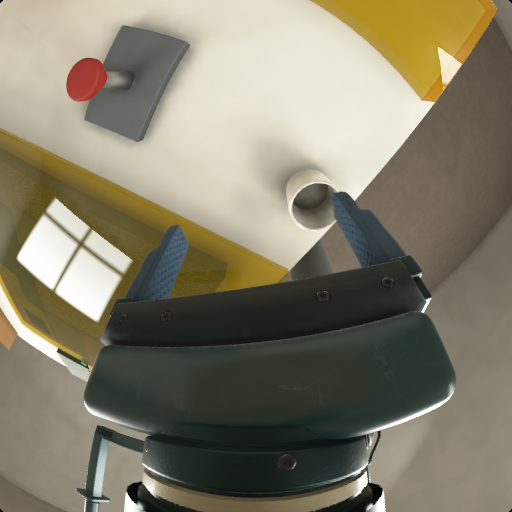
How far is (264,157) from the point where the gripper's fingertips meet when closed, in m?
0.146

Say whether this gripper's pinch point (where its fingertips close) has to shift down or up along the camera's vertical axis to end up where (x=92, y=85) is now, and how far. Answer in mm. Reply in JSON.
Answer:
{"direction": "up", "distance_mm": 121}

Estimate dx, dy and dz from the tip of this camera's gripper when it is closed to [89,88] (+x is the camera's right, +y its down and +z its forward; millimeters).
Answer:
(-145, -120, -43)

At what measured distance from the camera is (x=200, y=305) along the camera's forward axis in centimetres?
6.7

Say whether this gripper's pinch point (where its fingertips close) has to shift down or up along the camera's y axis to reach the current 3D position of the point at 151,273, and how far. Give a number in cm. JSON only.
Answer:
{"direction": "down", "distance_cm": 3.6}

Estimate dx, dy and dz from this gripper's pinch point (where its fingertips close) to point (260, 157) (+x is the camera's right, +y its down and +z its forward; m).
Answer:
(0.006, -0.099, 0.106)

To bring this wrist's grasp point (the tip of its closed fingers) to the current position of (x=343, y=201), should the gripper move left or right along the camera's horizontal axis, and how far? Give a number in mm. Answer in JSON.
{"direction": "right", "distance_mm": 54}

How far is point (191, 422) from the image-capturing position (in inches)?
1.49

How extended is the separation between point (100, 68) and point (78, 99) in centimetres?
3.5

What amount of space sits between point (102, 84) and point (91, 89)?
0.012m

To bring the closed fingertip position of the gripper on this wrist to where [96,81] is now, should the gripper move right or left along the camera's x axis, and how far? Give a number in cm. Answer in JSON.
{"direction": "left", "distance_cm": 13.7}

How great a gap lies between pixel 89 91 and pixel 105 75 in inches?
1.27

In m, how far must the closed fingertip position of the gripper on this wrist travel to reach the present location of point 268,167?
0.146

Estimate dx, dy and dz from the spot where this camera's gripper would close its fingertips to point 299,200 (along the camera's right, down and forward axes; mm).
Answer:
(60, -50, 137)

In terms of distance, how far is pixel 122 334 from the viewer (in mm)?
63

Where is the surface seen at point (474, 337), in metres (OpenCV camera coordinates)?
(1.832, 0.683, 1.059)

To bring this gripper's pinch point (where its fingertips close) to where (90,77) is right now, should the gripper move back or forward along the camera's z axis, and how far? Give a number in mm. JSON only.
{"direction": "back", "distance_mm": 49}

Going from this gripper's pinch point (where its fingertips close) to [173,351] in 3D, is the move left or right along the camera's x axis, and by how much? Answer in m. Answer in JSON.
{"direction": "left", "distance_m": 0.024}

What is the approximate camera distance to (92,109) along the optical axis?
181 millimetres

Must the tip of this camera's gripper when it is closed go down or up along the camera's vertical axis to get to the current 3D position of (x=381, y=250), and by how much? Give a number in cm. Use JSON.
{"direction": "down", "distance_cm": 2.3}
